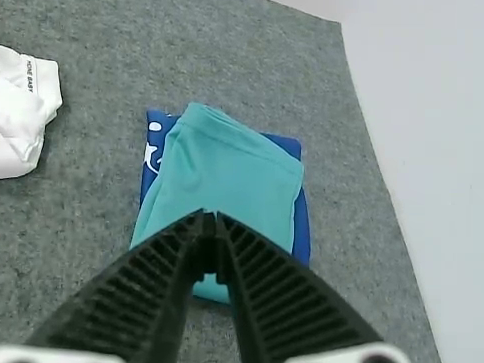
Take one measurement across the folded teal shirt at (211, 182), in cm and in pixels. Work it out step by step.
Actual size ≈ 13.9 cm
Opposite edges: (158, 174), (297, 195)
Size in pixels = √((297 − 158)² + (195 − 174)²) = 141 px
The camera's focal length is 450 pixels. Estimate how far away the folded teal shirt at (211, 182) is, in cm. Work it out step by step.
Depth = focal length × actual size ÷ size in pixels = 450 × 13.9 ÷ 141 = 44.4 cm
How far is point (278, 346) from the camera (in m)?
0.087
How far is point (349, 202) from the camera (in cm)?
56.3
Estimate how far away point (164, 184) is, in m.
0.389
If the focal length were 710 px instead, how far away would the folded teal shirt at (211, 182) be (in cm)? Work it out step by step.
Depth = focal length × actual size ÷ size in pixels = 710 × 13.9 ÷ 141 = 70.0 cm
